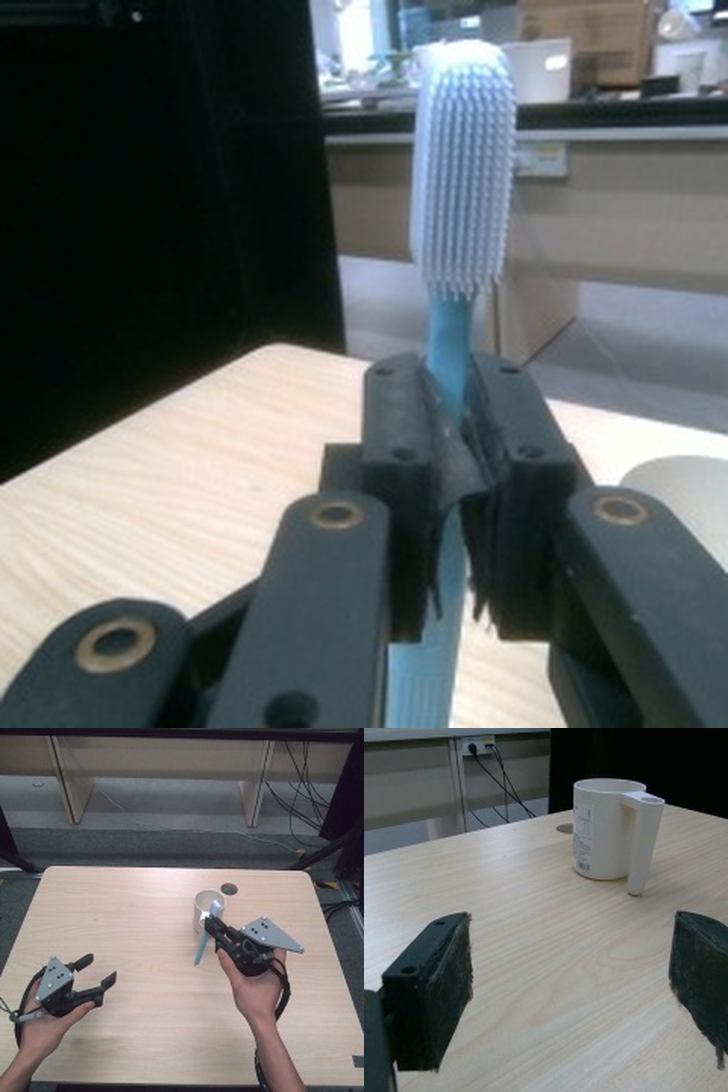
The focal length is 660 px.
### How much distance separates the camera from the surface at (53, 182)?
~4.3 feet

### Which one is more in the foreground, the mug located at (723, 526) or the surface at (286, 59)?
the mug located at (723, 526)

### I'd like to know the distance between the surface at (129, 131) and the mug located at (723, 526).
~4.6 feet

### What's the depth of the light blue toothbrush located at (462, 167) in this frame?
~0.3 feet

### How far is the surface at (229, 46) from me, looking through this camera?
~4.6 feet

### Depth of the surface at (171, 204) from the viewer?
~4.9 feet

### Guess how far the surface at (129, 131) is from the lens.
~4.6 feet

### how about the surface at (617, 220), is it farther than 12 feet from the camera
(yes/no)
no

